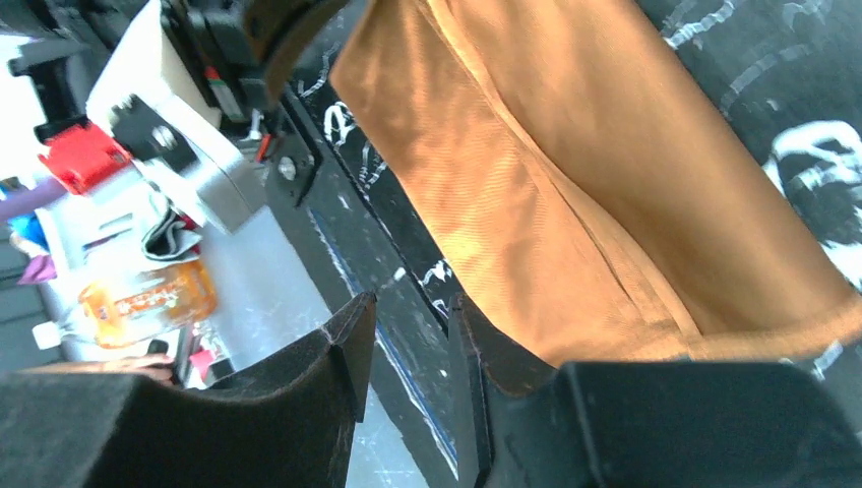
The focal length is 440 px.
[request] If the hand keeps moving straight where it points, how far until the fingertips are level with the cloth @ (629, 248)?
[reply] About 32 millimetres along the axis.
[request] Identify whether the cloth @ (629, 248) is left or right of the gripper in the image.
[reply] The answer is right.
